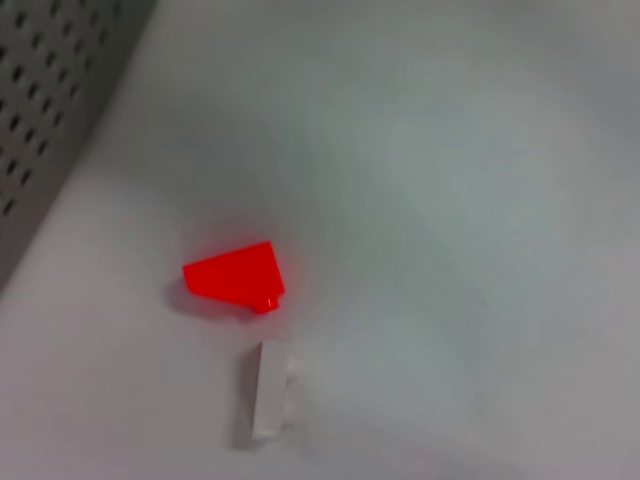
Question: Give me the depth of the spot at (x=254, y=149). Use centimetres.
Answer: Approximately 23.0 centimeters

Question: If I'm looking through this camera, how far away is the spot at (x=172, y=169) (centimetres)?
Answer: Approximately 22.7 centimeters

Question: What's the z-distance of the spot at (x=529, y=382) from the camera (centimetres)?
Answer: Approximately 22.2 centimeters

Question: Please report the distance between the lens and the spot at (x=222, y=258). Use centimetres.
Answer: Approximately 20.9 centimeters

